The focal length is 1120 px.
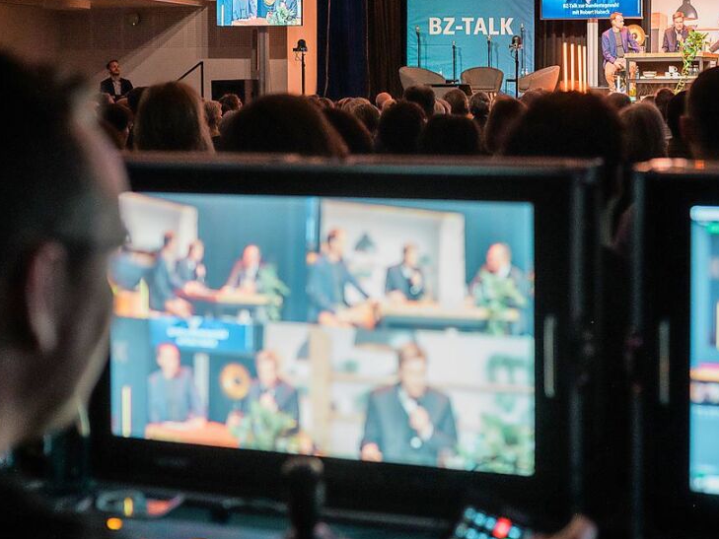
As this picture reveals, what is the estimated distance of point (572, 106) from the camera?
2.03m

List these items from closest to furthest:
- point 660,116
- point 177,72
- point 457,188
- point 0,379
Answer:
point 0,379 < point 457,188 < point 660,116 < point 177,72

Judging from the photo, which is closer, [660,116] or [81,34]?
[660,116]

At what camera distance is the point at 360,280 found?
1.32 m

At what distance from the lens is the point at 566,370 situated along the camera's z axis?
4.17 feet

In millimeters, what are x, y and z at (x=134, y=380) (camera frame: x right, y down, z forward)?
(-291, 144, 1464)

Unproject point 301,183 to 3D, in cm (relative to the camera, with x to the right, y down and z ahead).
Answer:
(-7, -10, 134)

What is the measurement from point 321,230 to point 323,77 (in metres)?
13.7

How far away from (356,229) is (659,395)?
0.40 metres

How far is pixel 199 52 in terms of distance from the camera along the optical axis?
14862 mm

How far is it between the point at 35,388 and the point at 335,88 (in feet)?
47.2

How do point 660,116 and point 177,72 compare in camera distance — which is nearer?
point 660,116

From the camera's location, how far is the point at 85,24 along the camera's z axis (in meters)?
15.8

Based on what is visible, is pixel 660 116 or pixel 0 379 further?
pixel 660 116

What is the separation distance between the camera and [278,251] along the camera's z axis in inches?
53.4

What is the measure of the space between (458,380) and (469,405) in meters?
0.03

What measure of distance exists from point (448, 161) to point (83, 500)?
2.18 ft

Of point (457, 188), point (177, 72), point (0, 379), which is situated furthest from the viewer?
point (177, 72)

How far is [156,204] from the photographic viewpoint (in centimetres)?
142

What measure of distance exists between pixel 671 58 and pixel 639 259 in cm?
1197

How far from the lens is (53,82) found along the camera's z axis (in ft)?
3.10

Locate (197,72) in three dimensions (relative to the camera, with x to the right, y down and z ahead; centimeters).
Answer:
(-214, -261, 1481)

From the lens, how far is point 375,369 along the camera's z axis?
1326mm
